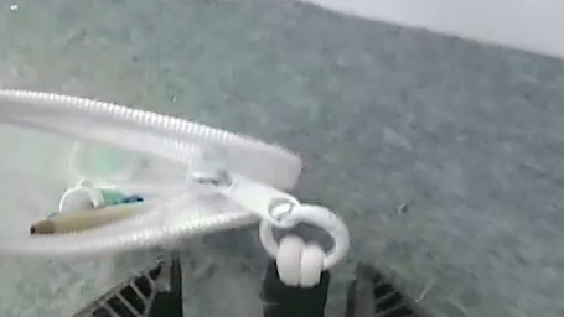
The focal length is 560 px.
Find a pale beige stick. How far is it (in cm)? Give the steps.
Location: (94, 217)
Endpoints: (31, 230), (143, 209)
Size in the image = sqrt((143 - 31)^2 + (230 - 209)^2) = 114 px
Actual size ≈ 3.3 cm
Depth = focal length * actual size / size in the image = 560 * 3.3 / 114 = 16.2 cm
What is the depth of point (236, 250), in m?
0.314
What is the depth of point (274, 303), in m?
0.152
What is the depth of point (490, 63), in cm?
37.6
